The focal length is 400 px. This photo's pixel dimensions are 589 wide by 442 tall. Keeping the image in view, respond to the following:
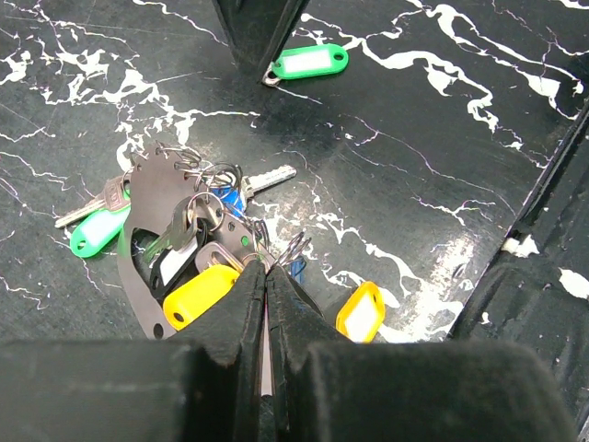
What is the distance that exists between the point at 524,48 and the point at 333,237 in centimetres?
17.4

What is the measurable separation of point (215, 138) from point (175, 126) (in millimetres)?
28

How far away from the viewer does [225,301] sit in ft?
0.333

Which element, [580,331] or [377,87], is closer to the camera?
[580,331]

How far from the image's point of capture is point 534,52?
0.257 metres

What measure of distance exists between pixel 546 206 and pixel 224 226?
0.180m

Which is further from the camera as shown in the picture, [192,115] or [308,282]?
[192,115]

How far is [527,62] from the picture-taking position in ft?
0.837

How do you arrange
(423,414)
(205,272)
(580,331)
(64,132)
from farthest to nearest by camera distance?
(64,132) → (580,331) → (205,272) → (423,414)

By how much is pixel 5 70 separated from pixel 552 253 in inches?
14.17

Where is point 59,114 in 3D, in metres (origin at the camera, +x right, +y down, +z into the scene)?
(-0.152, -0.069, 0.248)

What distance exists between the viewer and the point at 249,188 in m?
0.230

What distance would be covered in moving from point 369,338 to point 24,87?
0.269 meters

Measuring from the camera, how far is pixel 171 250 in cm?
18.9

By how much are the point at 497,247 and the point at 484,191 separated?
0.107ft

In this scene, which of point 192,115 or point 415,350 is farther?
point 192,115

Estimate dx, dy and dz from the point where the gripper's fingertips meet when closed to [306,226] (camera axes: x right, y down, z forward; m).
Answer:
(0.017, -0.016, 0.075)

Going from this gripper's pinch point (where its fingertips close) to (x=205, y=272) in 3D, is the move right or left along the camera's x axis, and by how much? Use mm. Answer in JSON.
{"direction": "left", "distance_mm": 28}

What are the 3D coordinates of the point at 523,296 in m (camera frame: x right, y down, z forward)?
(0.121, 0.040, 0.216)

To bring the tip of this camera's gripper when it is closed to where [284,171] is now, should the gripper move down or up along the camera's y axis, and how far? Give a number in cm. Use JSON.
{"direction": "up", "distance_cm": 4.8}

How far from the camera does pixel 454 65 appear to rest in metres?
0.255

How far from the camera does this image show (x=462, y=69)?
0.254m

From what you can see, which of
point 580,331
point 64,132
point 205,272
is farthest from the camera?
point 64,132

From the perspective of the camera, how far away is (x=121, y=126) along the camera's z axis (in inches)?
9.62

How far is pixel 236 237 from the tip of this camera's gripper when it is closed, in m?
0.041

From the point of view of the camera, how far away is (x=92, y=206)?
0.225 m

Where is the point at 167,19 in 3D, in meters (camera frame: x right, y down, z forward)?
(-0.087, -0.138, 0.269)
